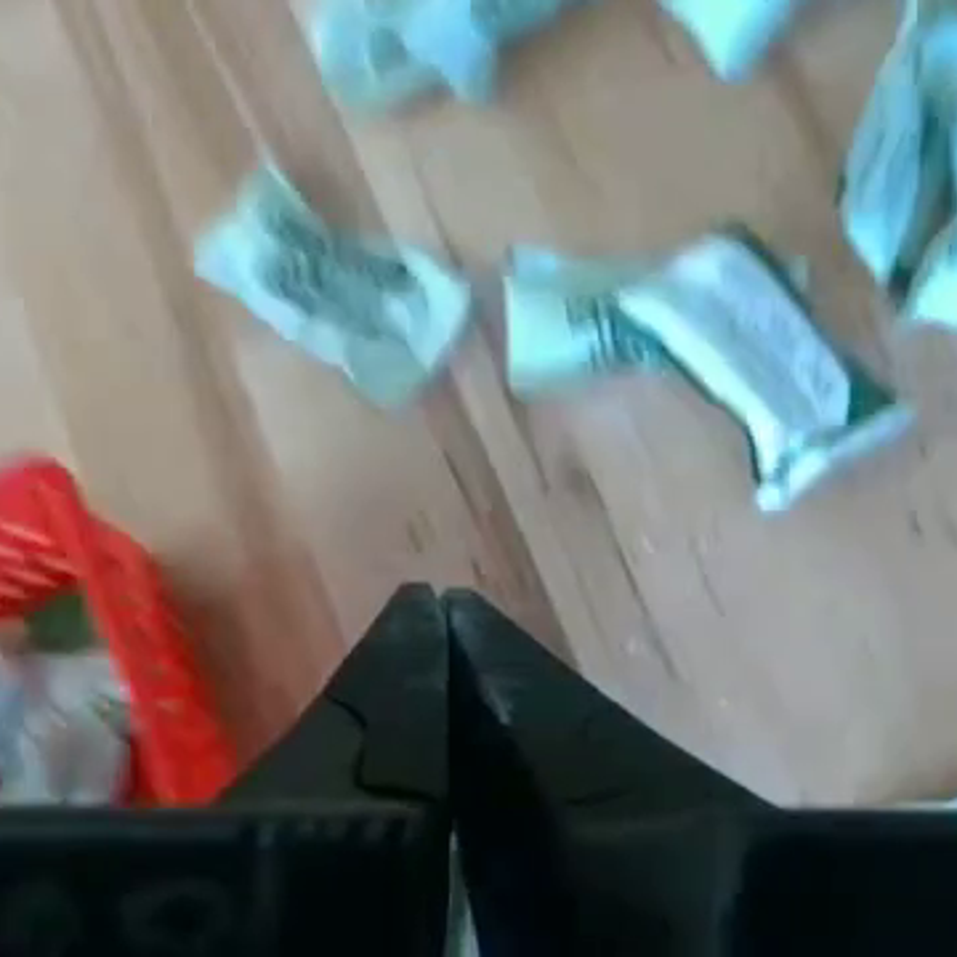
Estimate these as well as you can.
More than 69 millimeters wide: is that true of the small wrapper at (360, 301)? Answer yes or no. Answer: no
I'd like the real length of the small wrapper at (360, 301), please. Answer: 59 millimeters
